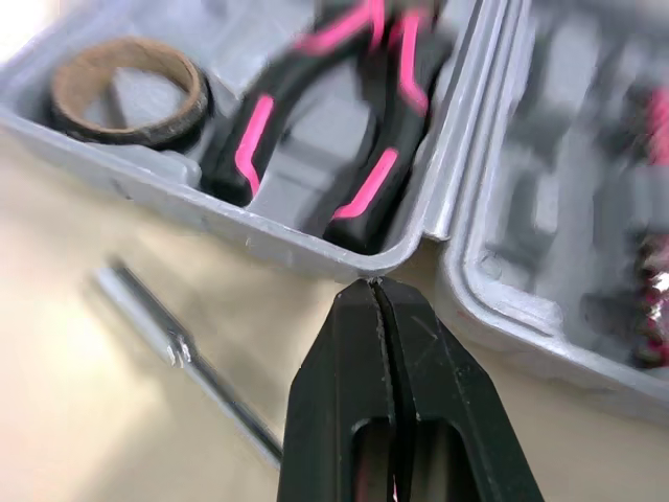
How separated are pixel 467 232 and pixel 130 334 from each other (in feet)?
0.307

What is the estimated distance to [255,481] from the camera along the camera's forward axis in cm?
9.4

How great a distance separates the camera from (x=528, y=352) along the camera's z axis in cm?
10.5

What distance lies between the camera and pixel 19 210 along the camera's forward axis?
11.0cm

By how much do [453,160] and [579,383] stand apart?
0.071m

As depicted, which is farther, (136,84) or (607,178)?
(607,178)

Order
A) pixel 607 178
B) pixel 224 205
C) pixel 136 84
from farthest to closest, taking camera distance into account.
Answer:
pixel 607 178, pixel 136 84, pixel 224 205

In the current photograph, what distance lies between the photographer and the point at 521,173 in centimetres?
14.0

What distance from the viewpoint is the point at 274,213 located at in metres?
0.114

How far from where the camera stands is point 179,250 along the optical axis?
4.48 inches

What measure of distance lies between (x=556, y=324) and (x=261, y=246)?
7.8 centimetres

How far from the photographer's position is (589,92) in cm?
16.4

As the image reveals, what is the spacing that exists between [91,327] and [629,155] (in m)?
0.186

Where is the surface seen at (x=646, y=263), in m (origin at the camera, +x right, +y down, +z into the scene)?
(0.096, 0.003, 0.126)

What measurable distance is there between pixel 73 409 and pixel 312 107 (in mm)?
106

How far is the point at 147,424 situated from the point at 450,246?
8.7cm

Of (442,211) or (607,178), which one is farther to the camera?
(607,178)

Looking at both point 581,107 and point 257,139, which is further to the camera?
point 581,107

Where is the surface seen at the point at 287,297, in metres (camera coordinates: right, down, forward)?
(-0.014, 0.012, 0.114)

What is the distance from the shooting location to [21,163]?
116mm

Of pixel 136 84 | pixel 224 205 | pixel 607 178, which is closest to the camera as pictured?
pixel 224 205

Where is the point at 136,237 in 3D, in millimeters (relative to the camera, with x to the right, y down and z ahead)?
(-56, -4, 113)

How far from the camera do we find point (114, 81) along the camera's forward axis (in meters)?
0.122
